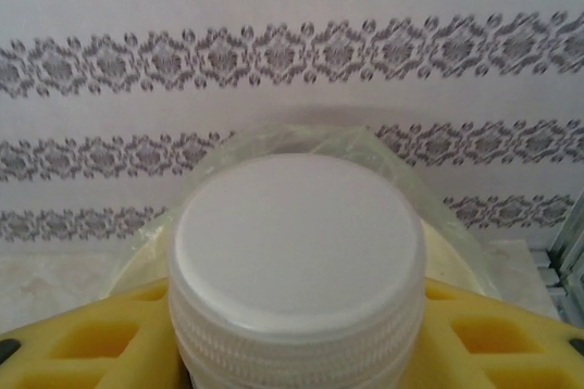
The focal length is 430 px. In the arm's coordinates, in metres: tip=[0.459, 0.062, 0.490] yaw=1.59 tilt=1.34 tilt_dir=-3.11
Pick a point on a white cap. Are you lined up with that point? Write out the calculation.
White cap: at (298, 252)
Going straight down, the gripper lands at: (295, 294)
Offset right in the picture ≈ 0.003 m
Offset up in the picture ≈ -0.011 m, after correcting for the viewing angle (in raw pixels, the point is above the landing spot)
Picture right, in the arm's axes = (cos(yaw), sin(yaw)) = (cos(1.59), sin(1.59)) = (-0.019, 1.000)
Picture up, in the arm's axes = (-sin(yaw), cos(yaw)) = (-1.000, -0.019)
Move = offset right × picture right + offset up × picture up = 0.003 × (-0.019, 1.000) + (-0.011) × (-1.000, -0.019) = (0.011, 0.003) m
Target = tip + move = (0.459, 0.062) + (0.011, 0.003) = (0.470, 0.065) m
Length of the move = √(0.011² + 0.003²) = 0.011 m
Lined up (within 0.02 m)? 0.011 < 0.02, so yes
